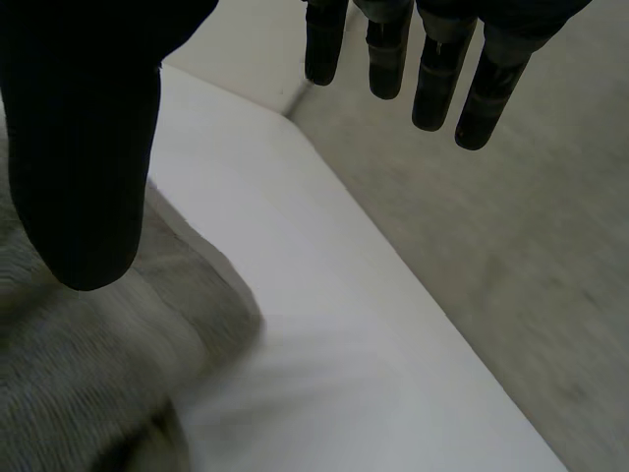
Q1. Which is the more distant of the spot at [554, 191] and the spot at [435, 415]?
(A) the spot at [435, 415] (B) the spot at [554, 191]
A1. (B)

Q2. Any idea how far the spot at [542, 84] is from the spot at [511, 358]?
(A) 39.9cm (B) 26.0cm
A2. (A)

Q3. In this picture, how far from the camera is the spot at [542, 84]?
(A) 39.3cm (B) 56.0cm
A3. (B)

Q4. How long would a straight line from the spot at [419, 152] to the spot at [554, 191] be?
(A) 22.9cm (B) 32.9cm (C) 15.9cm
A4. (A)

